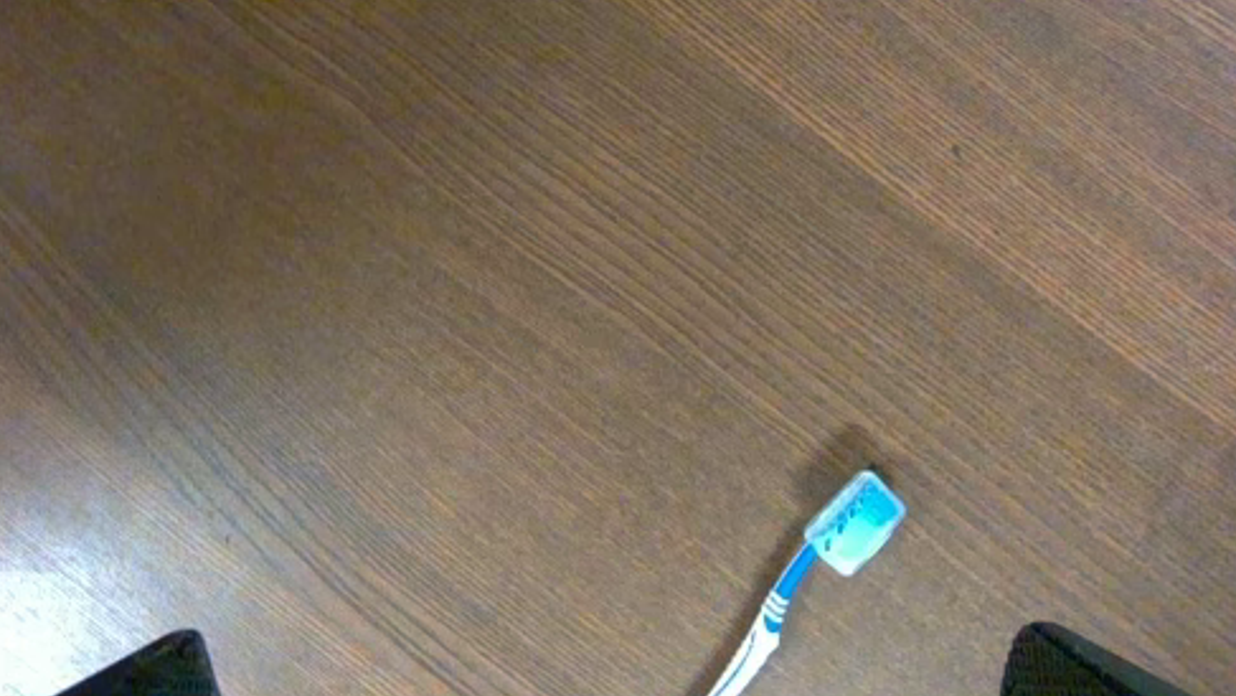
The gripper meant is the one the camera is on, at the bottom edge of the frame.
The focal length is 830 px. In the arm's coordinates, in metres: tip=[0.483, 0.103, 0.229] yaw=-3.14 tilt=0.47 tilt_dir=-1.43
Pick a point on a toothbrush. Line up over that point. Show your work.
Toothbrush: at (854, 527)
Where the gripper would land: (661, 471)
Offset right in the picture ≈ 0.074 m
Offset up in the picture ≈ -0.018 m
Picture right, in the arm's axes = (cos(yaw), sin(yaw)) = (cos(-3.14), sin(-3.14)) = (-1.000, -0.002)
Picture up, in the arm's axes = (-sin(yaw), cos(yaw)) = (0.002, -1.000)
Move = offset right · picture right + offset up · picture up = 0.074 · (-1.000, -0.002) + (-0.018) · (0.002, -1.000) = (-0.074, 0.018) m
New position = tip + move = (0.483, 0.103) + (-0.074, 0.018) = (0.409, 0.121) m
Length of the move = √((-0.074)² + 0.018²) = 0.076 m
Lined up to begin with (within 0.02 m)? 0.076 ≥ 0.02, so no
